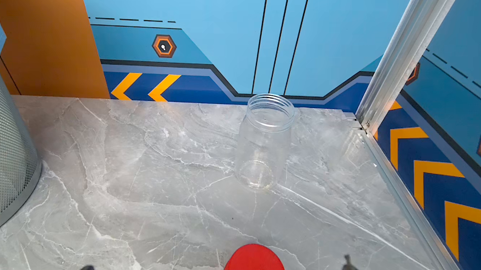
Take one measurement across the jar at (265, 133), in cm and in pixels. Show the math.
True size ≈ 14.1 cm
Edge pixels: (256, 188), (272, 94)
Size in the image = √((272 − 256)² + (188 − 94)²) = 95 px
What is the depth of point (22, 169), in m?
0.338
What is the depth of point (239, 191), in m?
0.378
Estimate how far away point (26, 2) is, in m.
0.428
